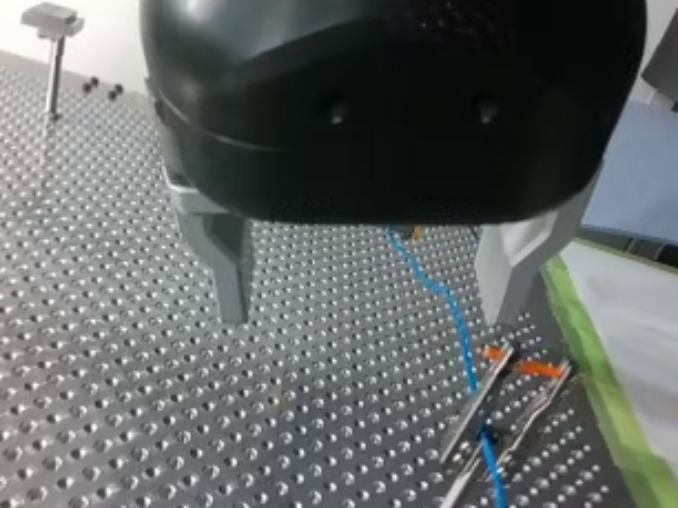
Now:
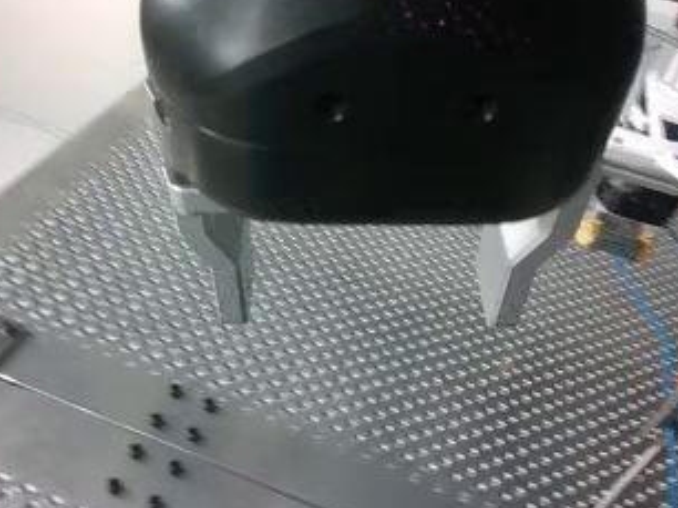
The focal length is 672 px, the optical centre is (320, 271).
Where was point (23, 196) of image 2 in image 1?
out of view
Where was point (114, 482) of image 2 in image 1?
out of view
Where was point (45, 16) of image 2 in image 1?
out of view
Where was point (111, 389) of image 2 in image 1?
out of view
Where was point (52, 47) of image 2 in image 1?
out of view
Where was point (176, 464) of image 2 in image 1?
out of view
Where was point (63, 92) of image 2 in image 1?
out of view
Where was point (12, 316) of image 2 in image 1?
out of view
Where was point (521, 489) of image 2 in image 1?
out of view
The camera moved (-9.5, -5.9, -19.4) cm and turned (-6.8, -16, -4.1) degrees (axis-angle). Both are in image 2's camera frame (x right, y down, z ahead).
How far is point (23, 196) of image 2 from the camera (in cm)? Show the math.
Match in image 1: out of view, so can't triangulate
Depth ≈ 66.8 cm
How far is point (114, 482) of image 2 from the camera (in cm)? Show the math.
Match in image 1: out of view, so can't triangulate
Depth ≈ 46.4 cm
